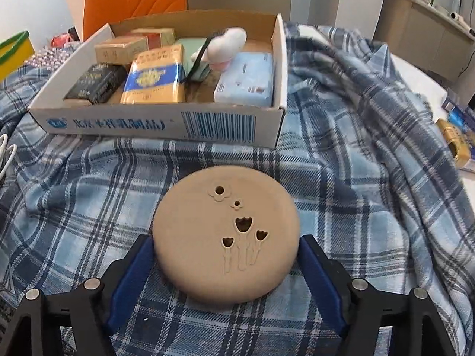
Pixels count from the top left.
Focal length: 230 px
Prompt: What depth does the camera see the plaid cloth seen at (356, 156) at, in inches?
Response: 6

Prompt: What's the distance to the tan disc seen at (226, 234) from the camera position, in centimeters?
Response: 11

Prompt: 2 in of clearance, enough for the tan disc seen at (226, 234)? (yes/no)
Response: No.

